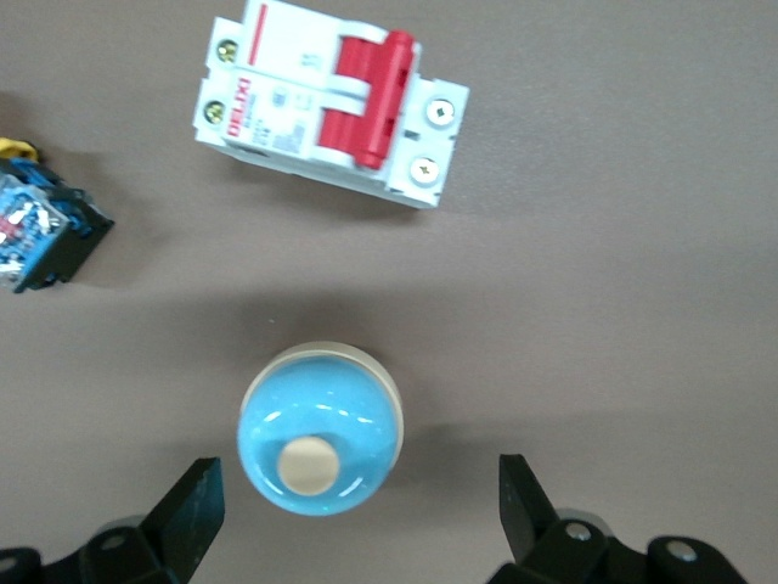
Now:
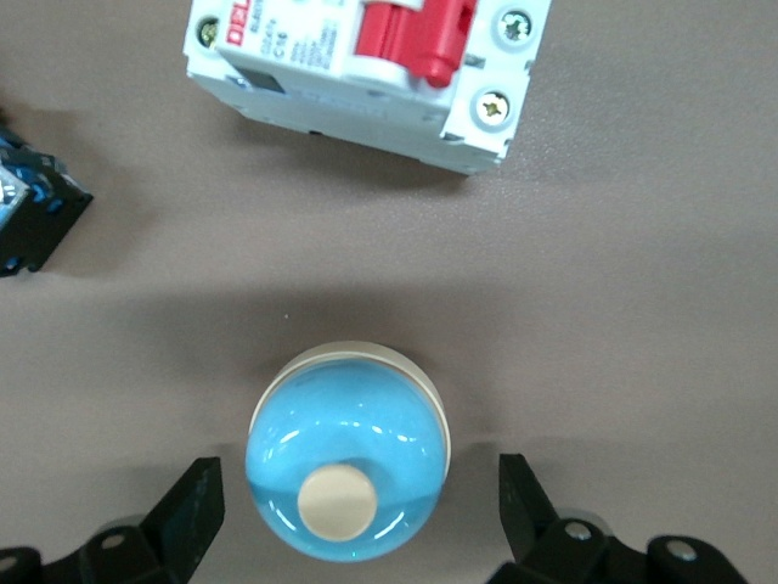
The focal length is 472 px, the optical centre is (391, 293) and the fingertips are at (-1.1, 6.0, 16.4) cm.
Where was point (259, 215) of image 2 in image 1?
[250, 239]
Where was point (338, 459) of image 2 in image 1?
[310, 433]
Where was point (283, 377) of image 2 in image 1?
[269, 370]
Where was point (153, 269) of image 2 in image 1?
[163, 281]
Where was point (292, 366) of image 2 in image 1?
[276, 361]
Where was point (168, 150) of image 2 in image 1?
[176, 185]
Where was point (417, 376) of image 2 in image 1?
[376, 370]
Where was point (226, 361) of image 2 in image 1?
[223, 357]
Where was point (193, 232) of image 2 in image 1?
[196, 252]
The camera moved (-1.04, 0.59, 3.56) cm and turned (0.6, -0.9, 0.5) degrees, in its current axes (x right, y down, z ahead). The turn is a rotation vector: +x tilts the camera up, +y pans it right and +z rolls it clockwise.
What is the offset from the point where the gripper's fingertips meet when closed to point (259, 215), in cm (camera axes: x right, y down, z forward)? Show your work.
In image 1: (250, 239)
Lens distortion: small
With the camera's turn undone = (250, 239) rotated by (-0.6, 0.9, -0.5) degrees = (258, 245)
Disparity in y = 245 - 215 = 30 px
Pixels from centre = 245 - 293 = -48 px
Depth = (focal length · move down - pixels from centre · move ahead) / disparity = (472 · 0.59 - (-48) · 3.56) / 30 = (278.48 - (-170.88)) / 30 = 449.36 / 30 = 15.0 cm
Right of the camera = (x - centre x) · depth / focal length = (259 - 391) · 15.0 / 472 = -4.2 cm
Down from the camera = (y - centre y) · depth / focal length = (215 - 293) · 15.0 / 472 = -2.5 cm
From the fingertips = (right, down, depth) - fingertips = (-4.2, -2.5, 15.0) - (-1.1, 6.0, 16.4) = (-3.1, -8.5, -1.4) cm
Is that point where the fingertips would close? no
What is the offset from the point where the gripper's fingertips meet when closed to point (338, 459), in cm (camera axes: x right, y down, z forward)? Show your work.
In image 1: (310, 433)
Lens distortion: small
With the camera's turn undone = (310, 433) rotated by (-0.6, 0.9, -0.5) degrees = (319, 439)
Disparity in y = 439 - 459 = -20 px
Pixels from centre = 439 - 293 = 146 px
Depth = (focal length · move down - pixels from centre · move ahead) / disparity = (472 · 0.59 - 146 · 3.56) / (-20) = (278.48 - 519.76) / (-20) = -241.28 / (-20) = 12.1 cm
Right of the camera = (x - centre x) · depth / focal length = (338 - 391) · 12.1 / 472 = -1.4 cm
Down from the camera = (y - centre y) · depth / focal length = (459 - 293) · 12.1 / 472 = 4.3 cm
From the fingertips = (right, down, depth) - fingertips = (-1.4, 4.3, 12.1) - (-1.1, 6.0, 16.4) = (-0.3, -1.7, -4.3) cm
Is that point where the fingertips would close? no
